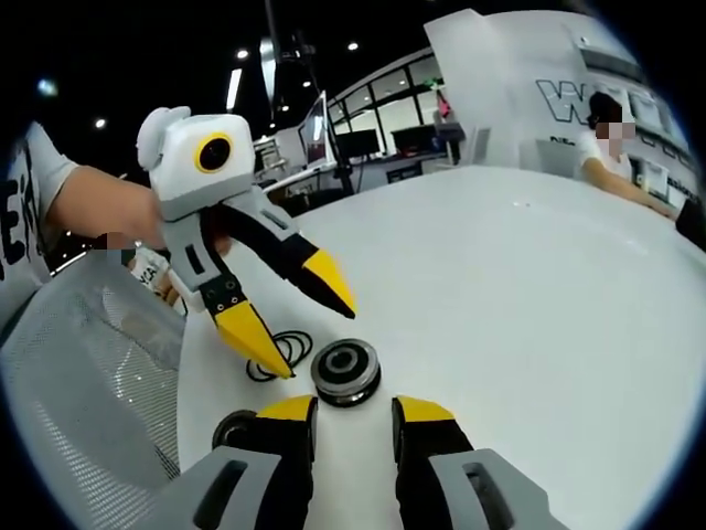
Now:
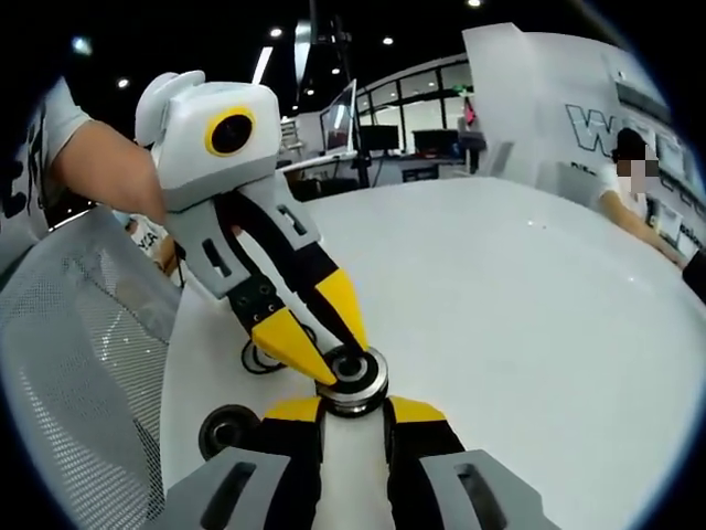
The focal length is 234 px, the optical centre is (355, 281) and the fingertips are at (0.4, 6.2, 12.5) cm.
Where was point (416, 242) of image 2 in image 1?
[402, 239]
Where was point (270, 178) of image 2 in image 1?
[250, 190]
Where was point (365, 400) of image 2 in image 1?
[358, 389]
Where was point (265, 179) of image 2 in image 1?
[247, 192]
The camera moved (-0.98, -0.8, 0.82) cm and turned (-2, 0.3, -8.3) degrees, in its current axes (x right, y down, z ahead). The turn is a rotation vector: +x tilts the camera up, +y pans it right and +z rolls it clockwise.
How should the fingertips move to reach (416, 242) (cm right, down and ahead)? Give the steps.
Match in image 1: (402, 239)
Lens distortion: small
With the camera's turn undone = (402, 239) rotated by (2, -0.3, 8.3) degrees = (407, 238)
Shift in x = 407 − 416 = -9 px, too small to triangulate
Depth by eye ≈ 28.9 cm
Right of the camera ≈ 7.8 cm
Down from the camera ≈ -5.0 cm
Offset = (right, down, depth) − fingertips = (7.8, -5.0, 28.9) − (0.4, 6.2, 12.5) = (7.4, -11.2, 16.4) cm
Is that point where the fingertips would close? no
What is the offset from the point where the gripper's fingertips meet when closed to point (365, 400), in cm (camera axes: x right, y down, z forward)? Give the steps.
Match in image 1: (358, 389)
Lens distortion: too large to triangulate
Depth by eye ≈ 10.8 cm
Right of the camera ≈ 0.5 cm
Down from the camera ≈ 6.0 cm
Offset = (right, down, depth) − fingertips = (0.5, 6.0, 10.8) − (0.4, 6.2, 12.5) = (0.1, -0.2, -1.7) cm
Is that point where the fingertips would close? yes
